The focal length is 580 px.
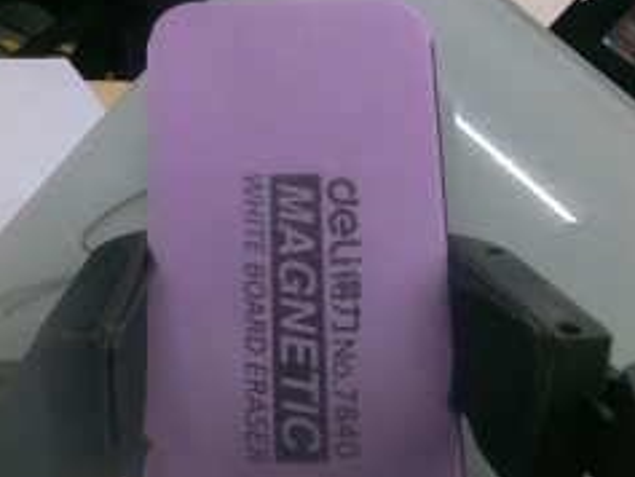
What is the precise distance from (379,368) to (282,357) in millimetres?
13

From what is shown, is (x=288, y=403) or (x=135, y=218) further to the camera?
(x=135, y=218)

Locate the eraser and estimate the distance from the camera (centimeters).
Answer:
[298,280], 8.2 centimeters

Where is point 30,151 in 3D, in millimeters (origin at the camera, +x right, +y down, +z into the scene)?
(-209, -64, 402)

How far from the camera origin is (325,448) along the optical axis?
8.0 cm

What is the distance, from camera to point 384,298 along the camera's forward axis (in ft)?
0.272

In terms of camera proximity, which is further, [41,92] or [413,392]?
[41,92]

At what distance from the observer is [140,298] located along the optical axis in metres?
0.076

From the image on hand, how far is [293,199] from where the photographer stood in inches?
3.32

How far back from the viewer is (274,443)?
7.9cm

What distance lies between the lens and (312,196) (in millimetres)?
85

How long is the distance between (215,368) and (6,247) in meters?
0.109

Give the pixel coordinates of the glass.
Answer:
(601, 162)

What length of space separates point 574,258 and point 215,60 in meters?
0.087

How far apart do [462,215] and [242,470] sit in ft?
0.254

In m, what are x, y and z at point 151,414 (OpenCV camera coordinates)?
(-0.024, 0.025, 0.080)

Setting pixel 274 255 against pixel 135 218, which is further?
pixel 135 218

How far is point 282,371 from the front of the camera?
0.265ft

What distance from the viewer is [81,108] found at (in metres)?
0.469
